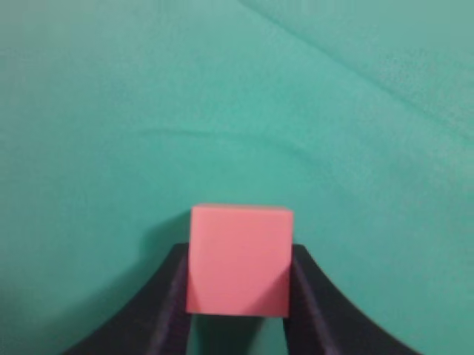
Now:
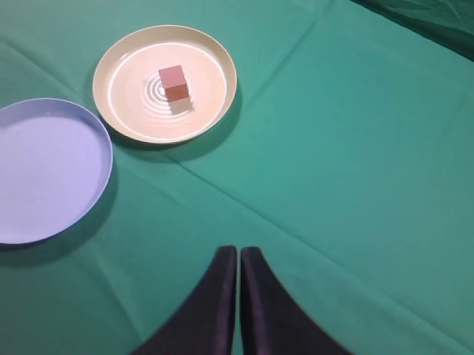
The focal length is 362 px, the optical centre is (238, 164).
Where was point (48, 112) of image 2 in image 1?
out of view
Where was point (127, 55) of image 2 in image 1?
out of view
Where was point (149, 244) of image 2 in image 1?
out of view
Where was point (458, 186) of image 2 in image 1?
out of view
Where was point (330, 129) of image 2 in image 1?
out of view
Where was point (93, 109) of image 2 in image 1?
out of view
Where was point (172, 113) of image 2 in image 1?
out of view
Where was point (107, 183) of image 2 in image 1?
out of view
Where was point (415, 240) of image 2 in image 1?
out of view
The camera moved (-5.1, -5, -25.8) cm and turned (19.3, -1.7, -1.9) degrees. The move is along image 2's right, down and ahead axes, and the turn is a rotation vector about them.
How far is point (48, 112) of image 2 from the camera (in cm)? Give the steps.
Same point in image 1: out of view, so can't triangulate
Depth ≈ 48.7 cm
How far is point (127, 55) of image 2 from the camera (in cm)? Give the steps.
Same point in image 1: out of view, so can't triangulate
Depth ≈ 53.6 cm
